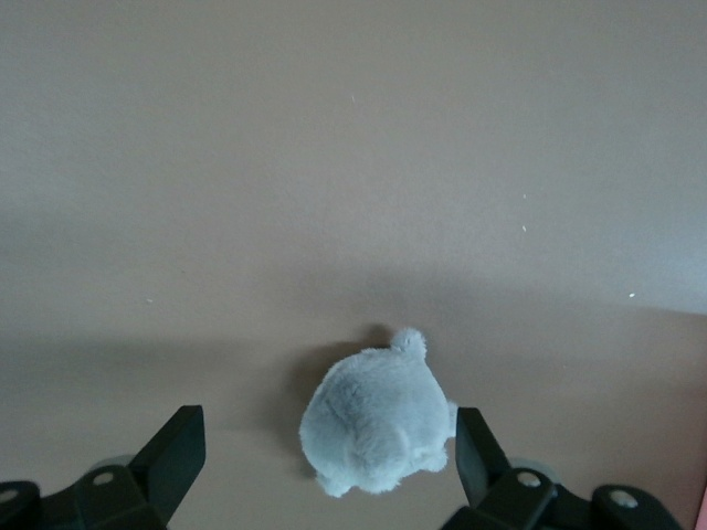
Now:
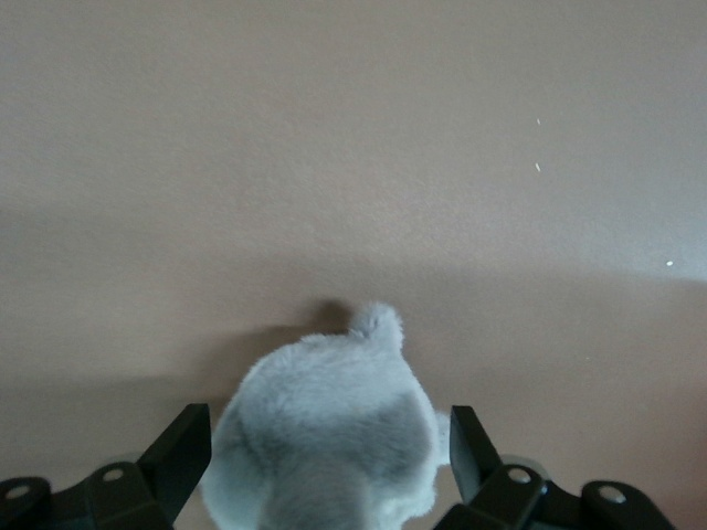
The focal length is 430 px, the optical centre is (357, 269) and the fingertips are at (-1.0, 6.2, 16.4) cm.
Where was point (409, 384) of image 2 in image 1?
[430, 381]
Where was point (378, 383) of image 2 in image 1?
[411, 380]
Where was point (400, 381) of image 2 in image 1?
[424, 378]
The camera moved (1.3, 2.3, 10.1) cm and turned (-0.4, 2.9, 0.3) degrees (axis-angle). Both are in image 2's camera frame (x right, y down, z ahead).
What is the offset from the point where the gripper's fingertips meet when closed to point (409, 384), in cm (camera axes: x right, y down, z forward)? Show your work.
Same point in image 1: (430, 381)
Lens distortion: small
With the camera's turn undone = (430, 381) rotated by (0.4, -2.9, -0.3) degrees = (408, 377)
Disparity in y = 377 − 384 = -7 px, too small to triangulate
Estimated depth ≈ 15.9 cm
Right of the camera = (x − centre x) × depth / focal length = (409 − 357) × 15.9 / 430 = 1.9 cm
Down from the camera = (y − centre y) × depth / focal length = (384 − 269) × 15.9 / 430 = 4.3 cm
Offset = (right, down, depth) − fingertips = (1.9, 4.3, 15.9) − (-1.0, 6.2, 16.4) = (2.9, -1.9, -0.5) cm
Would the fingertips close on that exact spot? no
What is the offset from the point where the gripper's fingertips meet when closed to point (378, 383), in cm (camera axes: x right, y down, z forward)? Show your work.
Same point in image 1: (411, 380)
Lens distortion: small, but the parallax is too slight for a reliable depth
Estimated depth ≈ 15.3 cm
Right of the camera = (x − centre x) × depth / focal length = (378 − 357) × 15.3 / 430 = 0.7 cm
Down from the camera = (y − centre y) × depth / focal length = (383 − 269) × 15.3 / 430 = 4.1 cm
Offset = (right, down, depth) − fingertips = (0.7, 4.1, 15.3) − (-1.0, 6.2, 16.4) = (1.7, -2.1, -1.1) cm
Would the fingertips close on that exact spot? no
